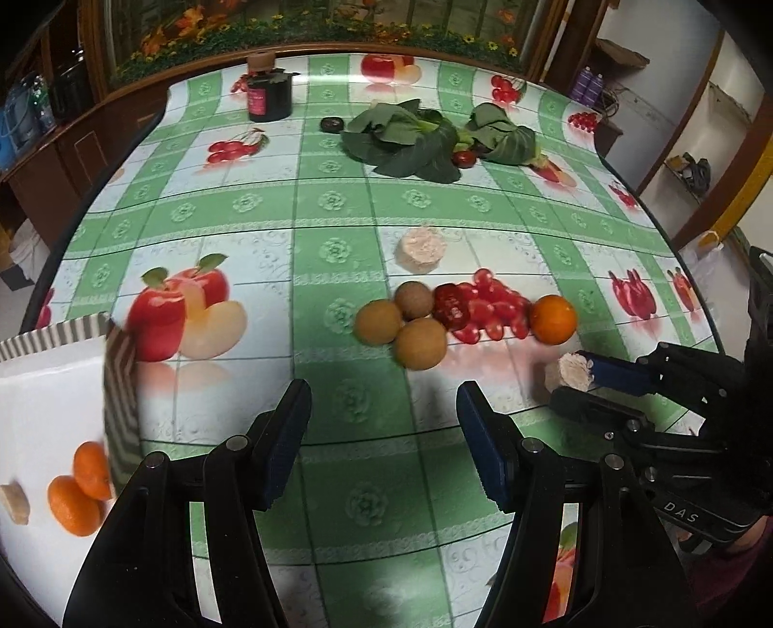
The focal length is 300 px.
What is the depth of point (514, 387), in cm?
15.8
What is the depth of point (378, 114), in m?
0.230
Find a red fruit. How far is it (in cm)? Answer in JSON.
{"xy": [452, 305], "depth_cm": 16.1}
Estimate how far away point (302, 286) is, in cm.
17.2
